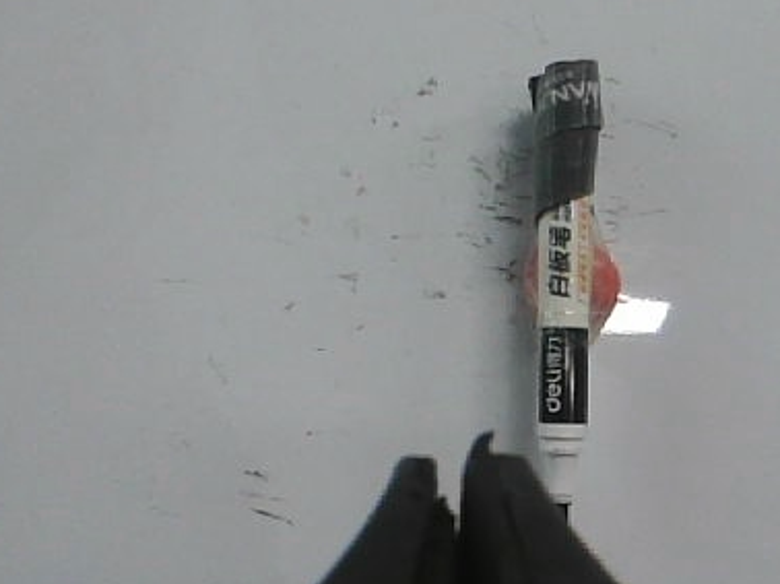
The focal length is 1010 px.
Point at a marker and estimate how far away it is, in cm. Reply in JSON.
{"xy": [564, 91], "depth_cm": 29.7}
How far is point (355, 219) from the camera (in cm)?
32.4
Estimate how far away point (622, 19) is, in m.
0.326
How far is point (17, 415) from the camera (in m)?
0.323
